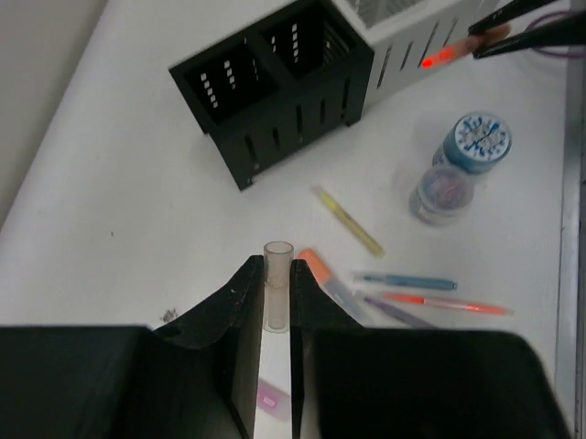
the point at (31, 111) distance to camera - 0.483 metres
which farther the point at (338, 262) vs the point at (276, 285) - the point at (338, 262)
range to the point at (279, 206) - 0.455 metres
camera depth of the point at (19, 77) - 0.457 metres
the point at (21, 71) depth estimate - 0.458 metres
